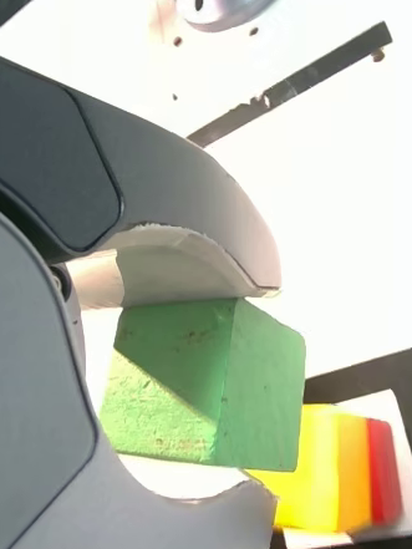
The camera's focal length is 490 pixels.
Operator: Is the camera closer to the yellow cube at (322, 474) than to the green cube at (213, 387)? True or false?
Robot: False.
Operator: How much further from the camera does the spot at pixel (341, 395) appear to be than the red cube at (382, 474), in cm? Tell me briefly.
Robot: Around 5.1cm deeper.
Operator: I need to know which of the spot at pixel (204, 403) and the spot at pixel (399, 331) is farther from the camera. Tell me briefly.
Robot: It would be the spot at pixel (399, 331).
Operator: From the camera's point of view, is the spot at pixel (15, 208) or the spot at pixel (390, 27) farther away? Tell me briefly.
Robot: The spot at pixel (390, 27), it's more distant.
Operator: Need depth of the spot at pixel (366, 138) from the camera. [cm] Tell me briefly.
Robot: 27.3cm from the camera.
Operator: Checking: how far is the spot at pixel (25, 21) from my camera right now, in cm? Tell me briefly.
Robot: I'd estimate 53.9cm.
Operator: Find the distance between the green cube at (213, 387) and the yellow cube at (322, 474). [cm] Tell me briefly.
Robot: Roughly 8.1cm in a straight line.
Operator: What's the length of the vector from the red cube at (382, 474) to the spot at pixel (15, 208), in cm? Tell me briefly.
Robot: About 17.8cm, straight-line.
